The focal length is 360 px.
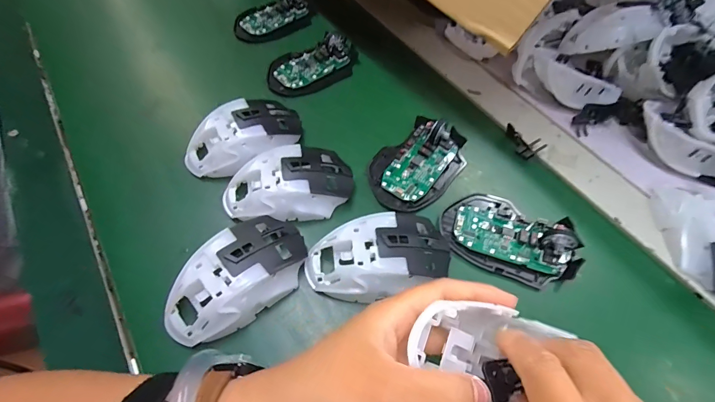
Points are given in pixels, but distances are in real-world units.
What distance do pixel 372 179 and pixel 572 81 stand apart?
241 millimetres

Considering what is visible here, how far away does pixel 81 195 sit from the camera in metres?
0.325

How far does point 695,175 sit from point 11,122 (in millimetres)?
685

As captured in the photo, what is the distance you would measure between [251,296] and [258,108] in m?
0.183

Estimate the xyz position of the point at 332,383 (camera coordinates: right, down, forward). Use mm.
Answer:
(-11, 79, 155)

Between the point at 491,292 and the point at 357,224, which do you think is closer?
the point at 491,292

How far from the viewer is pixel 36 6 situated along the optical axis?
45.4 cm

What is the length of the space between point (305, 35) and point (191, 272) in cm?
34.7

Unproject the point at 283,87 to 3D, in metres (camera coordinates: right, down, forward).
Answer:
(-0.084, -0.129, 0.404)

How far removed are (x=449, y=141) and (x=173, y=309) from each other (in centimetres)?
28.4

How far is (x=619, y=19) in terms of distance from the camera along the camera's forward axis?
0.367m

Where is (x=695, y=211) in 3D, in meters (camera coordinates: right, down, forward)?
(0.288, 0.009, 0.303)

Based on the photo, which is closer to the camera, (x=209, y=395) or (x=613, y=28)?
(x=209, y=395)

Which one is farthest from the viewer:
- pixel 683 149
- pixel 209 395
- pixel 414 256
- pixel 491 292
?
pixel 683 149

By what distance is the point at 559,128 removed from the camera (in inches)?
15.21

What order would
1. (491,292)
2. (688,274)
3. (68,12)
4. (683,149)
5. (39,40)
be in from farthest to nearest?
(68,12)
(39,40)
(683,149)
(688,274)
(491,292)

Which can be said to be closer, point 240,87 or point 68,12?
point 240,87

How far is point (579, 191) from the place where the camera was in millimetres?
347

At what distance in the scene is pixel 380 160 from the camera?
0.353m

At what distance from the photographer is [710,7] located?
0.353 meters

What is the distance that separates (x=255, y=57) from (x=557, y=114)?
36.2 cm

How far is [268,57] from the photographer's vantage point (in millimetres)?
442

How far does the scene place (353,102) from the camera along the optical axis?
16.07 inches
